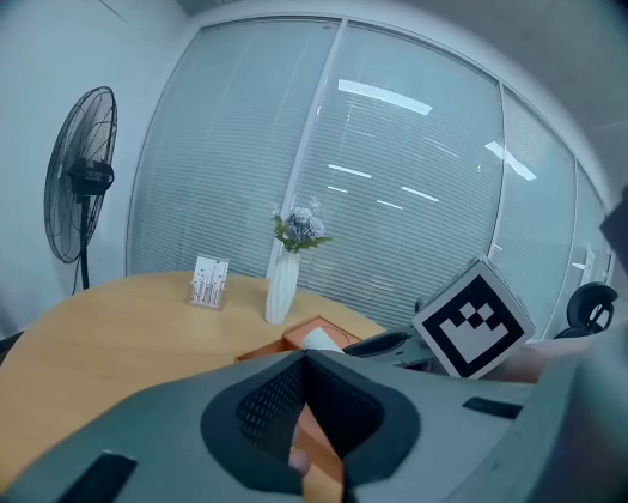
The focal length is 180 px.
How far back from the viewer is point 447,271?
81.2cm

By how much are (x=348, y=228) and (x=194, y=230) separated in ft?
2.72

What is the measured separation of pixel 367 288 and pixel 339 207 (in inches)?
16.04

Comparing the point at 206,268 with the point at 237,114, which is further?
the point at 237,114

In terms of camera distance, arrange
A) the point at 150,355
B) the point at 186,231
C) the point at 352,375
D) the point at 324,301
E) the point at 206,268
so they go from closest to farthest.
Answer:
the point at 352,375, the point at 150,355, the point at 206,268, the point at 324,301, the point at 186,231

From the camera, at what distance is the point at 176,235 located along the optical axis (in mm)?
907

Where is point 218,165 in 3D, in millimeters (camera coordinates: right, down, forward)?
(-504, -460, 843)

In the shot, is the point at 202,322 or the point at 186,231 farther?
the point at 186,231

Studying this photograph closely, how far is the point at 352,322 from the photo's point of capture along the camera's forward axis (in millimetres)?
644

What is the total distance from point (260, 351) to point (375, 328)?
48.4 cm

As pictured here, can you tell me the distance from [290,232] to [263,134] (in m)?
0.70

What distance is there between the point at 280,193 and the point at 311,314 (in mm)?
563

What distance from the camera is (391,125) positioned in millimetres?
761

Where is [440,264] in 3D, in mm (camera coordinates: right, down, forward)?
(643, 60, 812)

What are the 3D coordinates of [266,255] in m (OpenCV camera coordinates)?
(-0.234, 0.020, 0.865)

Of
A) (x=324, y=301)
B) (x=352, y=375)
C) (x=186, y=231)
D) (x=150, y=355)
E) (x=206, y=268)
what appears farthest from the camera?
(x=186, y=231)

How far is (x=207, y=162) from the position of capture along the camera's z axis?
2.772ft

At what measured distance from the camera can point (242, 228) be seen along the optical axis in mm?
863

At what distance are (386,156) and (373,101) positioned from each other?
1.032ft

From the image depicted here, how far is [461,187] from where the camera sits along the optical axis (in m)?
0.77

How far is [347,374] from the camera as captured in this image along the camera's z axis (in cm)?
6.9

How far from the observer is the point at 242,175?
2.746 feet
